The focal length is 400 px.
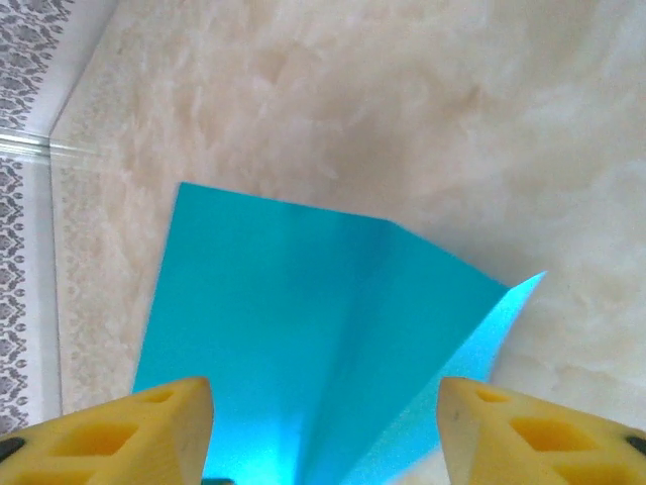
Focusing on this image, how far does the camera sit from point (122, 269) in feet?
1.492

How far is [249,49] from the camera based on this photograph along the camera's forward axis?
28.7 centimetres

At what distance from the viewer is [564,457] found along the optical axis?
58mm

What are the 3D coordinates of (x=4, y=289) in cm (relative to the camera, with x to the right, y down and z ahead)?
(-54.1, 7.2, 66.7)

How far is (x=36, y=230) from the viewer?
2.371 feet

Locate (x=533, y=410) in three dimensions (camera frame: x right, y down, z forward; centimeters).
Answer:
(3.9, 3.0, 7.2)

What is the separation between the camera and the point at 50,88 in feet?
2.032

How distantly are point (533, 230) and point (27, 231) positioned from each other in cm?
83.3

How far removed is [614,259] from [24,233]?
0.860 m

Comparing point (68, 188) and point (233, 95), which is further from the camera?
point (68, 188)

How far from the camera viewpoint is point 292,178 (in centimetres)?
25.2

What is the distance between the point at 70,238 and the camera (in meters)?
0.615

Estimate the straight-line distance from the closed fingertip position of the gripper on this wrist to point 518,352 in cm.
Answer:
9.9

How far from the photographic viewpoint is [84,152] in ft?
1.863

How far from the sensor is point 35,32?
516 millimetres

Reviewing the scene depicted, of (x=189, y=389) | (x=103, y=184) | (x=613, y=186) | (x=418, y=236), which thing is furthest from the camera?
(x=103, y=184)

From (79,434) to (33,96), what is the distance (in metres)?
0.754

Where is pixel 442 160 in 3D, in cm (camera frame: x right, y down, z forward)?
(5.4, -3.9, 18.1)

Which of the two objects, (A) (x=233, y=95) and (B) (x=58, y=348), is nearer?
(A) (x=233, y=95)

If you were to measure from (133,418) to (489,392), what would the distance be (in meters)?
0.069

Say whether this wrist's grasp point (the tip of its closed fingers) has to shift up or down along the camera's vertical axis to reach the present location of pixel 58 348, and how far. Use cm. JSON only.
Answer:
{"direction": "down", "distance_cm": 13.3}

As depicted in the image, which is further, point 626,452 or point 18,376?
point 18,376

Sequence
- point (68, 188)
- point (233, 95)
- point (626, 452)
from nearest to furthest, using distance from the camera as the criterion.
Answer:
point (626, 452)
point (233, 95)
point (68, 188)

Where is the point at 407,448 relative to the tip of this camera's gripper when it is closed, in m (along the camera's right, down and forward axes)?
(0.037, 0.056, 0.085)

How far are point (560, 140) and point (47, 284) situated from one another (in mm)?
822

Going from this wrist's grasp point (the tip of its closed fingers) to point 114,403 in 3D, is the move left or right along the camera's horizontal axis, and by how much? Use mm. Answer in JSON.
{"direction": "left", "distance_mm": 41}

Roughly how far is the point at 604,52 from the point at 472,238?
80 mm
